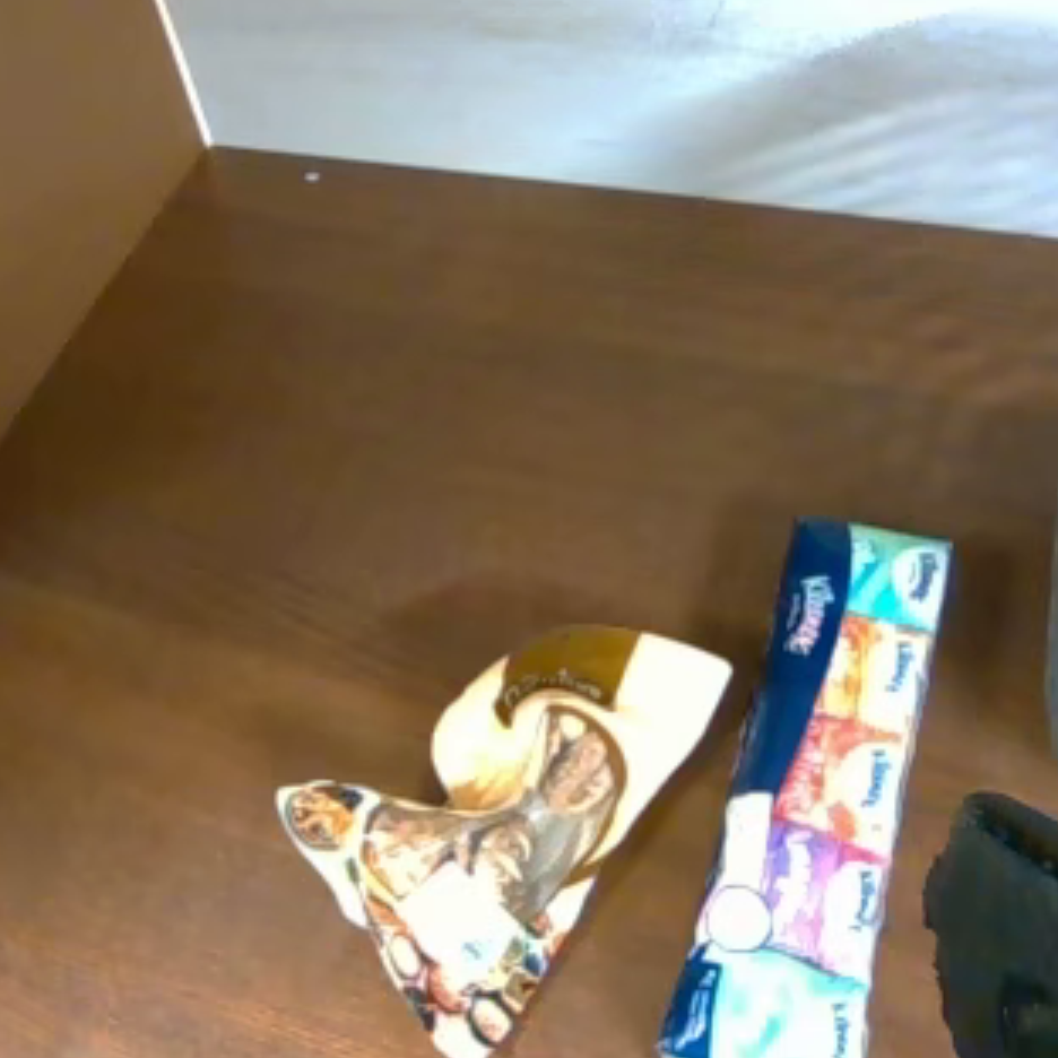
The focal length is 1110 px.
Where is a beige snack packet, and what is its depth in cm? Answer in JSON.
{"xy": [564, 734], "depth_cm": 52.1}
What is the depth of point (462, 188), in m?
0.84
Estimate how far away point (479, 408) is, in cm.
70.5
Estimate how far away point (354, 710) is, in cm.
59.6
